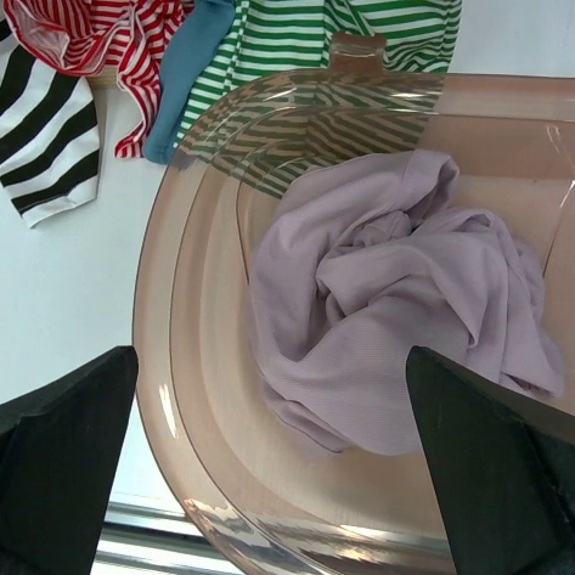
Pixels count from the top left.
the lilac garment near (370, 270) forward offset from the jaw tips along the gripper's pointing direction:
14.0 centimetres
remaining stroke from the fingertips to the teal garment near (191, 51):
31.8 centimetres
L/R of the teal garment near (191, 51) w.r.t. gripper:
Left
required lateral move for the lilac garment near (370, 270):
Right
